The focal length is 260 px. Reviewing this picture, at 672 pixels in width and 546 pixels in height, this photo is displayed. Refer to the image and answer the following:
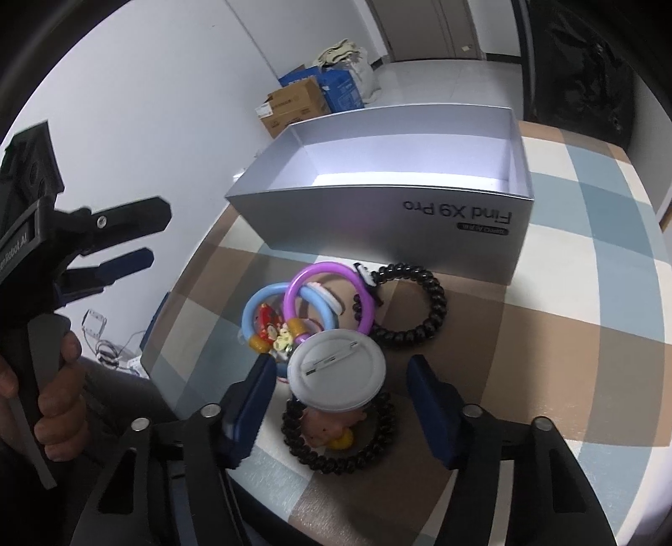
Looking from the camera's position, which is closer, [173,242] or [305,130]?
[305,130]

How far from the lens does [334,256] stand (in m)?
0.178

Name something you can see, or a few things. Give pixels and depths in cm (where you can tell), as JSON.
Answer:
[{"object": "checkered desk", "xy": [567, 294]}, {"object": "round white badge", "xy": [338, 372], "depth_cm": 10.7}, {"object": "black spiral hair tie", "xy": [380, 437]}, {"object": "light blue bangle", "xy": [256, 311]}, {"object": "purple bangle", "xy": [332, 294]}, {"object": "open grey box", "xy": [378, 219], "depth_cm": 12.3}]

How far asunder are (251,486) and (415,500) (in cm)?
9.5

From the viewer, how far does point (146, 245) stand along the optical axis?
2.455 feet

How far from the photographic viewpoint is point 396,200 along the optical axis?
0.107 m

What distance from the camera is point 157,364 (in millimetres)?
197

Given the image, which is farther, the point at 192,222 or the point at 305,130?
the point at 192,222

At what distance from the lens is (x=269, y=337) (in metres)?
0.143

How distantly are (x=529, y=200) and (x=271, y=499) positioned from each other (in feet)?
0.624

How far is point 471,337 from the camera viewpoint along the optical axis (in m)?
0.119

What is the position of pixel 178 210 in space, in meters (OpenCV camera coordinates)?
(-0.642, -0.315, 0.824)

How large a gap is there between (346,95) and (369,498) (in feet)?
4.719

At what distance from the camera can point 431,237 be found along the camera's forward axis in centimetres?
11.8

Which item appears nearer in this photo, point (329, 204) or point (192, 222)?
point (329, 204)

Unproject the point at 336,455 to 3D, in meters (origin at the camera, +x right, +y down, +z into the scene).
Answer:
(-0.003, 0.083, 0.112)

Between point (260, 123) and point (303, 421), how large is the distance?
4.167 feet

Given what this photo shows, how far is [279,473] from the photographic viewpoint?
0.380 feet
